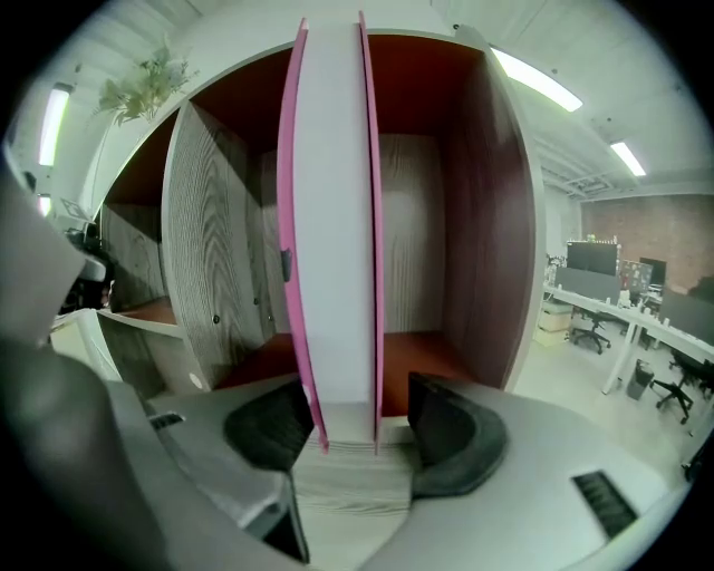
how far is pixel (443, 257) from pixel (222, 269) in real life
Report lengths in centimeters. 25 cm.
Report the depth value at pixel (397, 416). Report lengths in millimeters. 98 mm.
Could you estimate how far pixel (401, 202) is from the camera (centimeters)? 18 cm.
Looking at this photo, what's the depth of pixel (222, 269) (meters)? 0.14 m.
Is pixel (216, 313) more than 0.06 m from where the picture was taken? Yep.
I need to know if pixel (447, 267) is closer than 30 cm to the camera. Yep.
